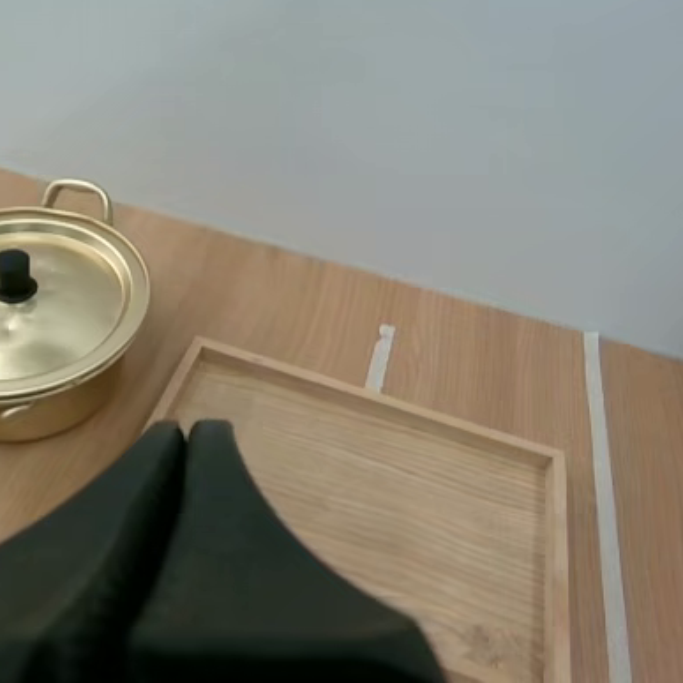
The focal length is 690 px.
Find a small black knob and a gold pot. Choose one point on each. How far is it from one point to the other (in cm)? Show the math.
Small black knob: pixel (13, 272), depth ≈ 41.0 cm
Gold pot: pixel (18, 405), depth ≈ 38.3 cm
Difference across the image ≈ 7.5 cm
Depth difference = 41.0 - 38.3 = 2.7 cm
Distance = √(difference across the image² + depth difference²) = √(7.5² + 2.7²) = 8.0 cm
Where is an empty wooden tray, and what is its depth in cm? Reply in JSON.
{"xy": [405, 514], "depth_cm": 41.6}
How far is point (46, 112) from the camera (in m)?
0.595
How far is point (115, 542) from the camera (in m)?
0.072
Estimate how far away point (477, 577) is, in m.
0.391
